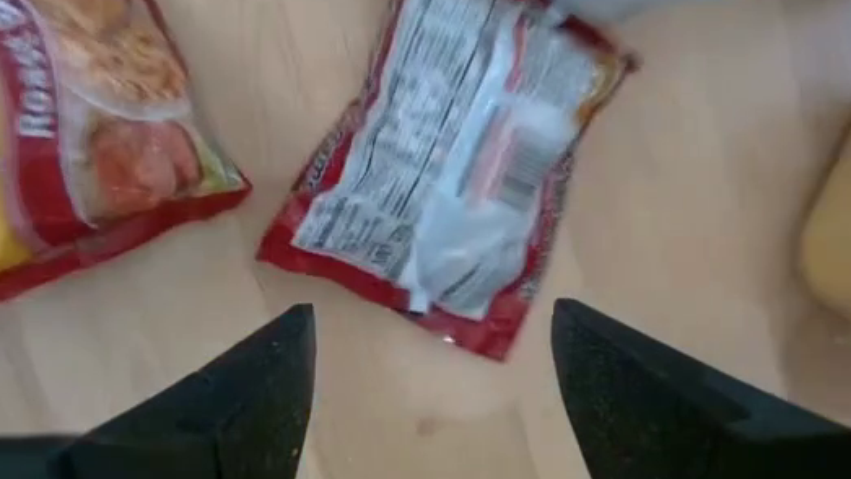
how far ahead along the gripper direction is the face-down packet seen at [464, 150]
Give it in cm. Along the gripper's pointing direction, the face-down packet seen at [464, 150] lies ahead of the fingertips by 12.4 cm.
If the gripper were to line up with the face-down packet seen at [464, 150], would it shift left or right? To bring the tool in line with the face-down packet seen at [464, 150], nudge it right.
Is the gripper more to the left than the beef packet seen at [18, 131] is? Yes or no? No
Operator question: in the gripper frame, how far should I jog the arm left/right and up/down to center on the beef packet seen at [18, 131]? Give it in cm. To line the gripper up with the beef packet seen at [18, 131] in its own frame, it should move 13.0 cm to the left and 3.1 cm up.
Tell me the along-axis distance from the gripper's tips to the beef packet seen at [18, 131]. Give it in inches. Projected onto the approach axis, the distance from the fingertips to the beef packet seen at [18, 131] comes to 3.0 in.
